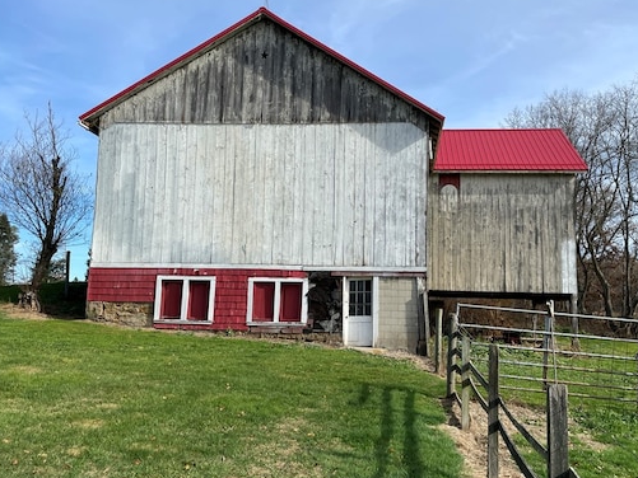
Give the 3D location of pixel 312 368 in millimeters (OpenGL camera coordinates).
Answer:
(-130, -2752, -12402)

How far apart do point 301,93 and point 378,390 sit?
11009 mm

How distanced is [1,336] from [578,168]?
17.3 metres

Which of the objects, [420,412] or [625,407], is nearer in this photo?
[420,412]

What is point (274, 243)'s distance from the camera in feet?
59.2

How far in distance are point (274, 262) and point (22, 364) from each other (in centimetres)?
834

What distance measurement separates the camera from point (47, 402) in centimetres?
828

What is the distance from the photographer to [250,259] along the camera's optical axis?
59.4 ft

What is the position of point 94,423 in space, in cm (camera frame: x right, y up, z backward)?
(-277, -229, -734)

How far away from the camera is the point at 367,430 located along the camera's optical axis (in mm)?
7467

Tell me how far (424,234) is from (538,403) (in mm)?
7525

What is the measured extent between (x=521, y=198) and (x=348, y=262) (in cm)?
634

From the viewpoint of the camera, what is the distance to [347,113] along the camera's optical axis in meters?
18.1

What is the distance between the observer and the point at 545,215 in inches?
738

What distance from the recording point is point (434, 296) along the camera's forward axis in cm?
2057

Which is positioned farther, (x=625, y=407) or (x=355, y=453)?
(x=625, y=407)

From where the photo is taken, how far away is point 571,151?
1994 cm

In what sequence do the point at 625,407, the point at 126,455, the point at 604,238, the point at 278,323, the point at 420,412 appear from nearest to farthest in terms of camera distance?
the point at 126,455 < the point at 420,412 < the point at 625,407 < the point at 278,323 < the point at 604,238

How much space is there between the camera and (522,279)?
18836mm

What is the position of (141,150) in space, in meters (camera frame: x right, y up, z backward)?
(-5.68, 2.85, -18.89)

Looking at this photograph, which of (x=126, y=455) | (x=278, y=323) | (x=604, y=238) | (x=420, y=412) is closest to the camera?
(x=126, y=455)

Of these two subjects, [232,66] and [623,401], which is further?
[232,66]

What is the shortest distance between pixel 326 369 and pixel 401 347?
5415 millimetres
